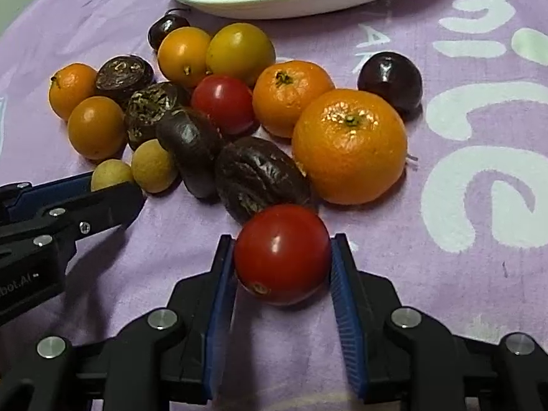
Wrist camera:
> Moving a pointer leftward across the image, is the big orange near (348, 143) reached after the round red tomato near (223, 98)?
no
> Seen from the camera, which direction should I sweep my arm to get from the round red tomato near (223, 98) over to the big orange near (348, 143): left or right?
right
